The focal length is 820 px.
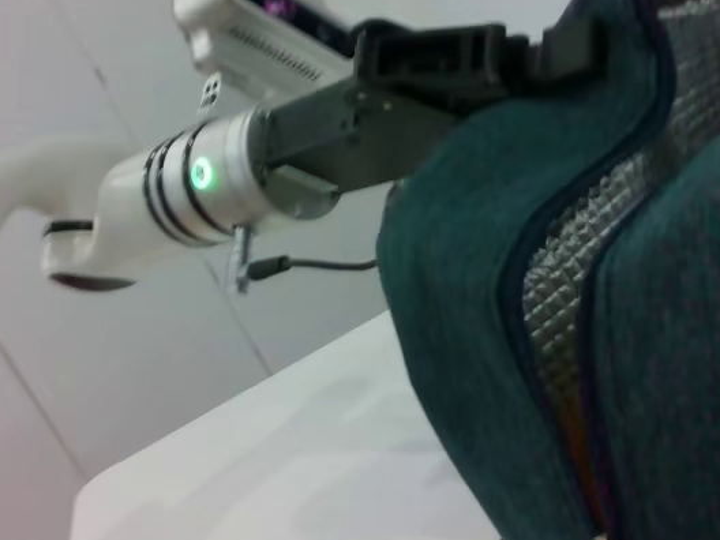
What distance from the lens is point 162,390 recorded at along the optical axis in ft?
5.225

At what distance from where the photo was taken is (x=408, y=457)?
44.3 cm

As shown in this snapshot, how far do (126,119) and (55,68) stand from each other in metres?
0.142

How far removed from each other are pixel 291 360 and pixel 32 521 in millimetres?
566

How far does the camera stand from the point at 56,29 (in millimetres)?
1416

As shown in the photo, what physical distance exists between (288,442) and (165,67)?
1.091 metres

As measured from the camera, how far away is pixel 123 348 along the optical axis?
61.29 inches

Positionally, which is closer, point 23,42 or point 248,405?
point 248,405

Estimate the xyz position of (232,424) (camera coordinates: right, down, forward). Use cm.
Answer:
(-9.3, 11.3, 60.4)

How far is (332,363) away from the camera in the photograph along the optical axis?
2.085ft

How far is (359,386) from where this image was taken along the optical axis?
567 mm

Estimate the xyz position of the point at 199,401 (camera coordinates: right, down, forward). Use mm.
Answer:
(-314, 258, 1617)

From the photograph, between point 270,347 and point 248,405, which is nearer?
point 248,405

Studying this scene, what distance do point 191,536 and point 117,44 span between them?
3.815 ft

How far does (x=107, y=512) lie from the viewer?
56.0cm

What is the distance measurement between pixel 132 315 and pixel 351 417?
1.110 metres

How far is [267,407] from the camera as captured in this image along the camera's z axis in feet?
1.987

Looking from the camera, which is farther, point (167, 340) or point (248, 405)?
point (167, 340)

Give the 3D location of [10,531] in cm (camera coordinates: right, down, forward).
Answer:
(-65.3, 48.8, 155.3)

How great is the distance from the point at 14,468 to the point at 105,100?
0.699m

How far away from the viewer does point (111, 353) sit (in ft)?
5.096
